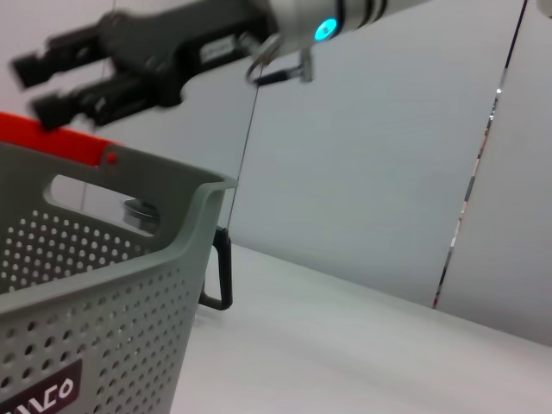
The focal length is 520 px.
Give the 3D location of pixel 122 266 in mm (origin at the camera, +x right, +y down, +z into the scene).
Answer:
(-70, 26, 249)

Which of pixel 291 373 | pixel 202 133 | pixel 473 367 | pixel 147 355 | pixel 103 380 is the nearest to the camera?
pixel 103 380

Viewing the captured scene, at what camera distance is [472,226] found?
870 millimetres

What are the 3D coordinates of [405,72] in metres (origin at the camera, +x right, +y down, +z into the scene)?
(0.223, -0.226, 0.870)

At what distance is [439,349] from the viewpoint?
2.234 ft

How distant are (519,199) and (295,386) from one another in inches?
21.33

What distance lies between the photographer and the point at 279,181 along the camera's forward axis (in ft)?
3.12

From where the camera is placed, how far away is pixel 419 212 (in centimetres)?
89.0

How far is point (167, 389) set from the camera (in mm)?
354

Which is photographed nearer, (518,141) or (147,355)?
(147,355)

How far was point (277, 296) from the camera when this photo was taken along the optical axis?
739 millimetres

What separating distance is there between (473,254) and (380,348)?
0.33m

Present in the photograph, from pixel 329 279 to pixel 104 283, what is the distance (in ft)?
2.20

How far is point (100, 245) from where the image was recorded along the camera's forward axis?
42.6 centimetres

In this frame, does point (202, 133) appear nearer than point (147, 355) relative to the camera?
No

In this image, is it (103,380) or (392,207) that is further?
(392,207)

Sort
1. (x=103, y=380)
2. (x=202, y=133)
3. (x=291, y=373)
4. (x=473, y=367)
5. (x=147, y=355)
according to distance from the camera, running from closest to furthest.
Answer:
(x=103, y=380), (x=147, y=355), (x=291, y=373), (x=473, y=367), (x=202, y=133)

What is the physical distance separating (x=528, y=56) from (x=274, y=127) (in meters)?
0.42

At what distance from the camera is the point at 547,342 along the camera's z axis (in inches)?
33.38

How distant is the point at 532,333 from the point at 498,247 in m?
0.15

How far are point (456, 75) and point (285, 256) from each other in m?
0.42

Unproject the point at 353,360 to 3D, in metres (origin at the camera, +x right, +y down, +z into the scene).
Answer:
(0.092, 0.167, 0.587)

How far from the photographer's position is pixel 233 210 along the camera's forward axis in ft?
3.22
